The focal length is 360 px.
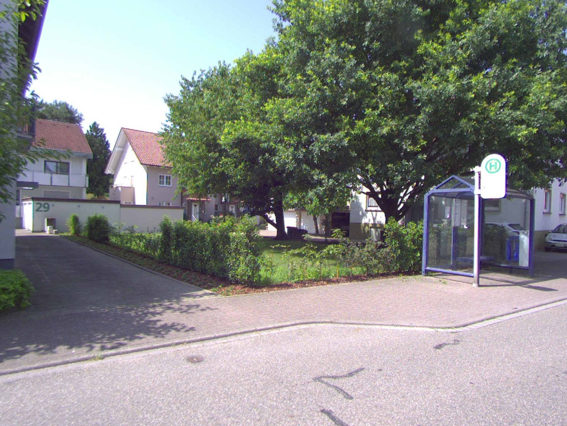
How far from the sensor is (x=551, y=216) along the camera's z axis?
77.8 feet

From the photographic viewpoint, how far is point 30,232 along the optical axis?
67.1ft

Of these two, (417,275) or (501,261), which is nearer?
(417,275)

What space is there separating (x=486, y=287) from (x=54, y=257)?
38.9 ft

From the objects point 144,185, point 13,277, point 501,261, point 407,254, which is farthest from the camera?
point 144,185

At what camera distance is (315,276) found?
8.56 metres

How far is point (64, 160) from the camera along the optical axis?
33.6 metres

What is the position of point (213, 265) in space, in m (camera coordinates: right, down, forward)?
(-1.64, 1.18, 8.39)

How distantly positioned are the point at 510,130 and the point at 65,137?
120ft

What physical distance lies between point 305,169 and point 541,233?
15.2 metres

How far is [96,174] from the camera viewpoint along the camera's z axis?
63.0m

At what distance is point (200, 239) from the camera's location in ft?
29.5

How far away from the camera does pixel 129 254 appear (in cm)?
1235

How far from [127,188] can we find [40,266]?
105 feet

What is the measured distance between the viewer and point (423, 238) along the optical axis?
9.91 meters

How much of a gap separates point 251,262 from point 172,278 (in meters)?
1.90

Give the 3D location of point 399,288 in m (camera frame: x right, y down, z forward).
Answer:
(2.42, 1.53, 7.75)

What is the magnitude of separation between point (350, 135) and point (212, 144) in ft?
26.8

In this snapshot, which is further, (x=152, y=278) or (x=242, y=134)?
(x=242, y=134)

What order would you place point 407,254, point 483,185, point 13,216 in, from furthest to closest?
point 407,254
point 483,185
point 13,216

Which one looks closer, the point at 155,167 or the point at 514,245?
the point at 514,245

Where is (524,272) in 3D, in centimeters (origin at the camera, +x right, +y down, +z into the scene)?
(679, 160, 1058)

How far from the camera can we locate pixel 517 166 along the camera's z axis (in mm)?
11010
